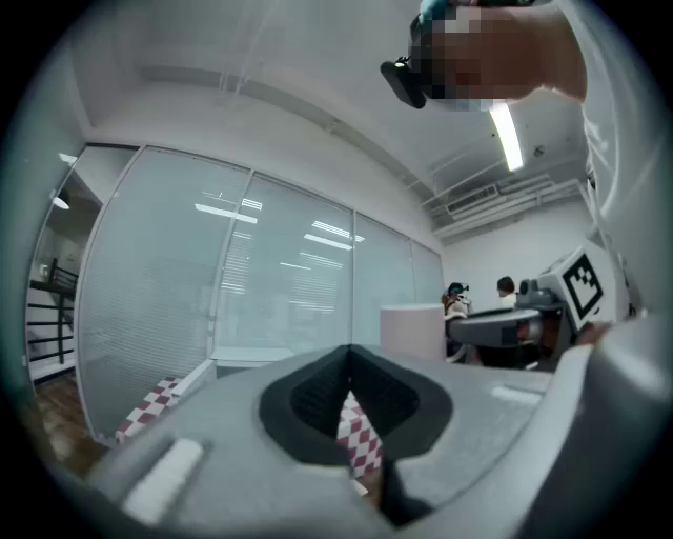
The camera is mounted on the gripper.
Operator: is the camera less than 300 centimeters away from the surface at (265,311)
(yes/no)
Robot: Yes
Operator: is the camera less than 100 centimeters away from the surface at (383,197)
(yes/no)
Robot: No
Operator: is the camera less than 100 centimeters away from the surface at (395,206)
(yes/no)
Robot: No
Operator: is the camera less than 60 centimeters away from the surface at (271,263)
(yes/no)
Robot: No
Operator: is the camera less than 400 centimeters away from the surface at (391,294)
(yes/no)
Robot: Yes
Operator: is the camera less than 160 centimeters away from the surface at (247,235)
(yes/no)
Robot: Yes
